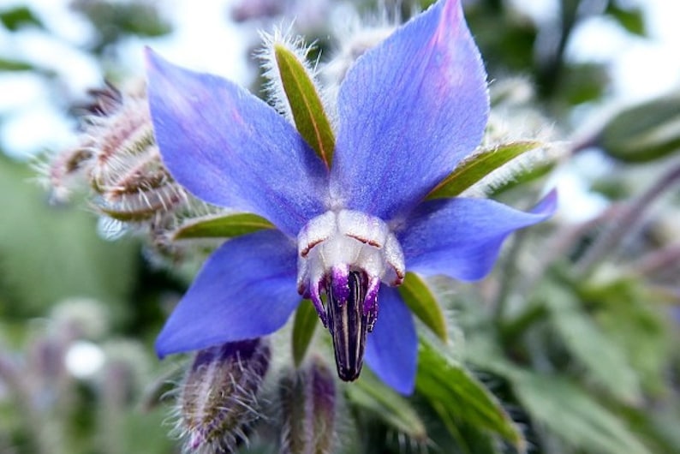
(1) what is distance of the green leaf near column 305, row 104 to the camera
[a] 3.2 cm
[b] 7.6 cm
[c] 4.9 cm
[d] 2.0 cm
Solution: b
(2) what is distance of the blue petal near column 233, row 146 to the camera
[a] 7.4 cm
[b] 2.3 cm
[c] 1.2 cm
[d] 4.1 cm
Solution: a
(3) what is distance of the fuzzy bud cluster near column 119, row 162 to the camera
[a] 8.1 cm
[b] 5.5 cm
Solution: a
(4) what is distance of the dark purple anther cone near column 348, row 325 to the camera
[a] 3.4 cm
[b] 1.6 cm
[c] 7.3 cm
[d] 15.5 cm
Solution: c
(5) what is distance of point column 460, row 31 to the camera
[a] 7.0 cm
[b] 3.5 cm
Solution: a
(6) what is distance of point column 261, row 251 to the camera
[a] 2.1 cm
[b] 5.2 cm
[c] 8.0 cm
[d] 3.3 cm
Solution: c
